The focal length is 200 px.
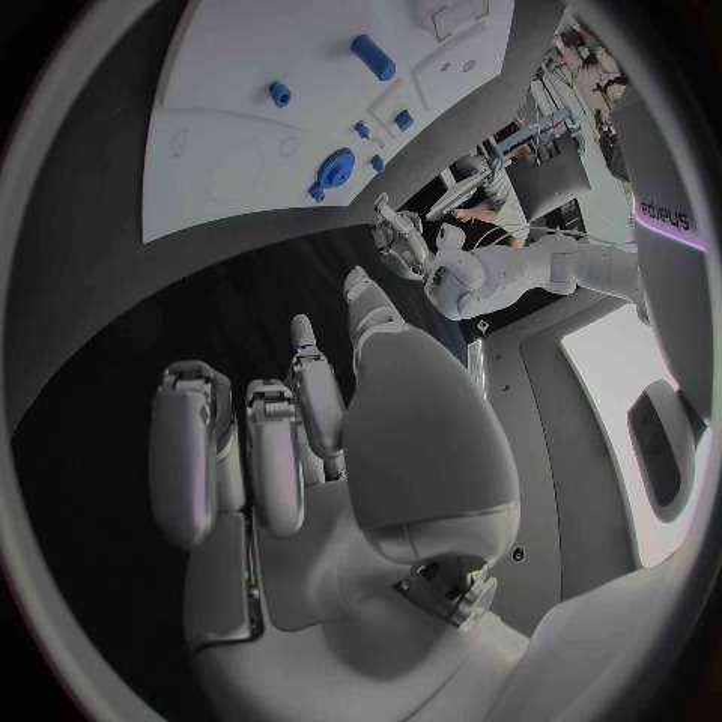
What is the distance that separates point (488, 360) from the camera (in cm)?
248.8

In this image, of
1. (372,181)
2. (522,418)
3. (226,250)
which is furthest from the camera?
(522,418)

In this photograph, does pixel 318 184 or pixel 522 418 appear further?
pixel 522 418

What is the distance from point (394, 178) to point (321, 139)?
33.2 centimetres

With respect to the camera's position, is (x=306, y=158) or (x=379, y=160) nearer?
(x=306, y=158)

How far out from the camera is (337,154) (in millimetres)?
218

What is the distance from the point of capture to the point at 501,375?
2.107 meters

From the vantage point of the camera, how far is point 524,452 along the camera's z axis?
130.4 centimetres

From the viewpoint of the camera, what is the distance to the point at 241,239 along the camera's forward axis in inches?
9.92

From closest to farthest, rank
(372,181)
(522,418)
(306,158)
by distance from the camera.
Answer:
(306,158)
(372,181)
(522,418)

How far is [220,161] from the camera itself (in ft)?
0.396

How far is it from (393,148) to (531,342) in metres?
2.884

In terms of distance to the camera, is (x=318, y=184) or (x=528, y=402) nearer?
(x=318, y=184)

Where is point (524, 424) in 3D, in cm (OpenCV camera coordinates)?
(157.4, 48.4, 146.6)

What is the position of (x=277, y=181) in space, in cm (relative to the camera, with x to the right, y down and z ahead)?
(-9.4, -17.4, 19.9)

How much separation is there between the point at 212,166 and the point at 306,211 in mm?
218

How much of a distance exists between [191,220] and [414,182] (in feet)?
2.096

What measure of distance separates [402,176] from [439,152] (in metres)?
0.128

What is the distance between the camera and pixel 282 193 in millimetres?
227

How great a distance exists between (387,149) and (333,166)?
0.132 m

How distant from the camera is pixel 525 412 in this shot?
5.034 ft

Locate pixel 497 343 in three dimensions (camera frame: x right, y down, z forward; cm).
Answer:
(210.8, -19.7, 258.1)

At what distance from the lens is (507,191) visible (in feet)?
3.559
